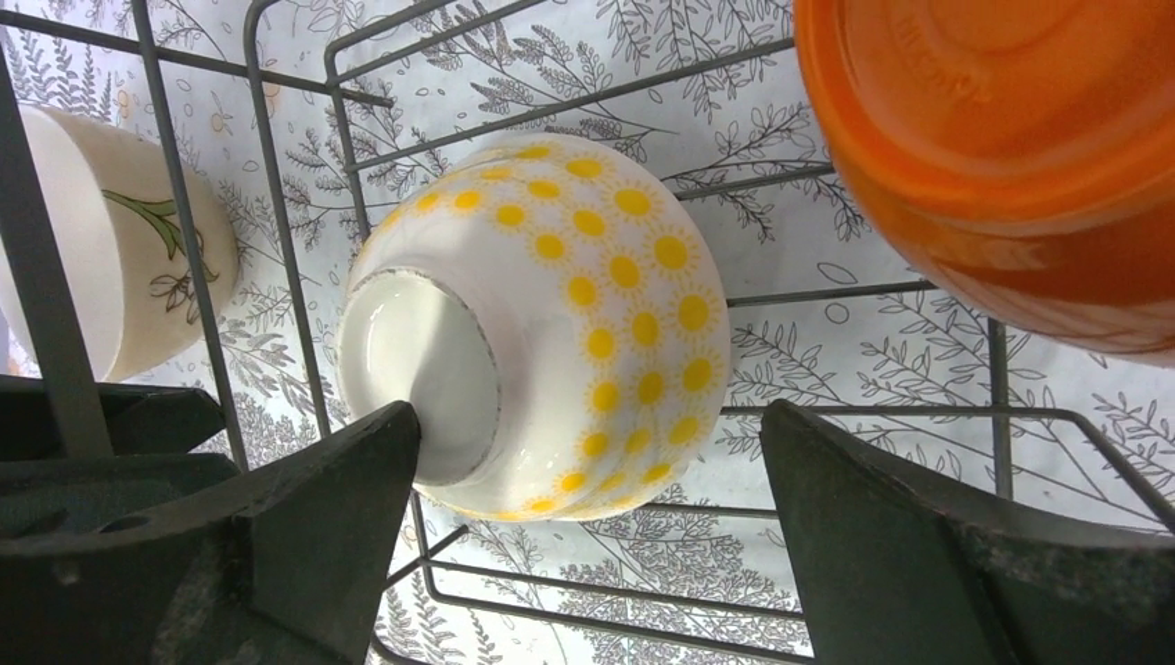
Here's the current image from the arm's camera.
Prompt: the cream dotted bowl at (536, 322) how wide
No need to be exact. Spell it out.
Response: nine centimetres

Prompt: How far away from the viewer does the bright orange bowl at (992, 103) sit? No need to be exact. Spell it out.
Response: seven centimetres

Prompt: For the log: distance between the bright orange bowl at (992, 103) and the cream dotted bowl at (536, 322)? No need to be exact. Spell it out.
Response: nine centimetres

